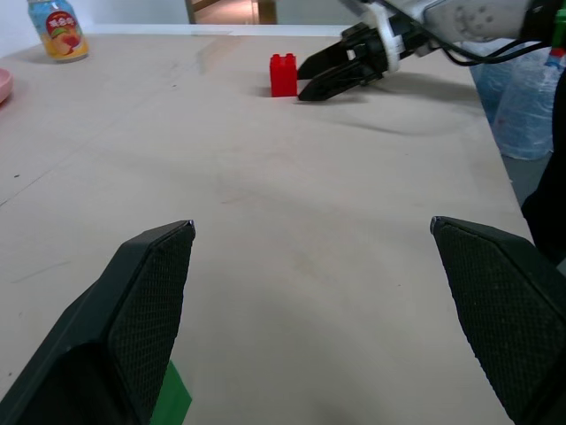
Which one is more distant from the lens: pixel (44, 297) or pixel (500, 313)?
Farther: pixel (44, 297)

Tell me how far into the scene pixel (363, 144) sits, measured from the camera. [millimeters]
322 mm.

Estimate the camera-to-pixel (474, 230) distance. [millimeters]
83 mm.

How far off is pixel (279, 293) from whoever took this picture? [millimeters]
The depth is 199 mm.

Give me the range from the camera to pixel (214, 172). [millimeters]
300 mm or so.

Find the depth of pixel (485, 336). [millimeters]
Approximately 76 mm.

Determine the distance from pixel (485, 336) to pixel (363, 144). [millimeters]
It comes to 264 mm.

